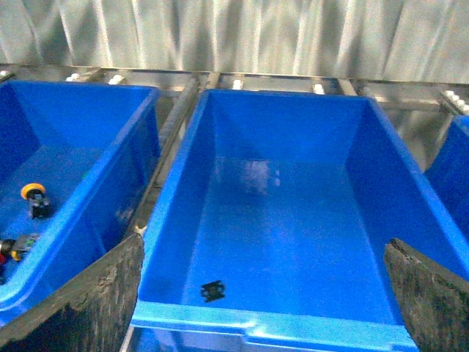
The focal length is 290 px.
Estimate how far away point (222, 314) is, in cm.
24.6
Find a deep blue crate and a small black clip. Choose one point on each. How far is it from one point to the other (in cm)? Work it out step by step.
Deep blue crate: at (290, 187), depth ≈ 64.9 cm
Small black clip: at (212, 291), depth ≈ 44.9 cm
Offset in the image plane ≈ 22.1 cm
Depth offset = 64.9 - 44.9 = 20.0 cm
Total distance = √(offset in the image plane² + depth offset²) = √(22.1² + 20.0²) = 29.8 cm
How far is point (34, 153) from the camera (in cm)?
72.2
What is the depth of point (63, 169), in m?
0.673
